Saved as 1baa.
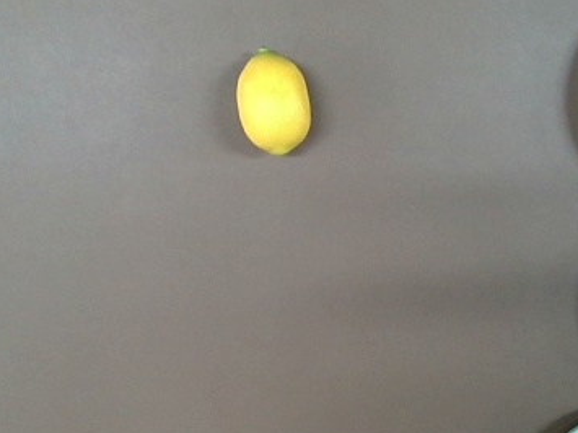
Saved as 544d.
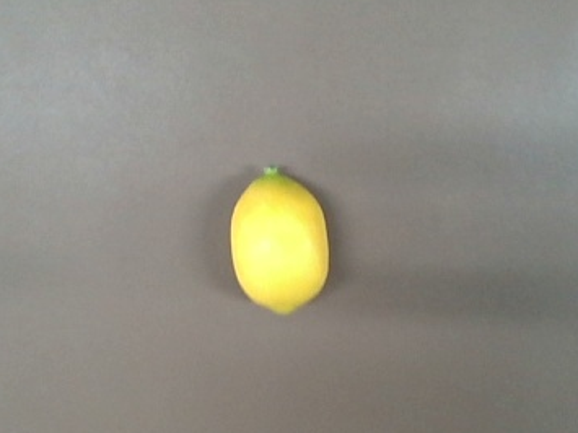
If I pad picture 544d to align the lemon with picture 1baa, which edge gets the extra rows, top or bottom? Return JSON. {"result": "bottom"}
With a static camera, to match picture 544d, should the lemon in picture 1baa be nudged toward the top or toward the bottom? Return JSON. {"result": "toward the bottom"}
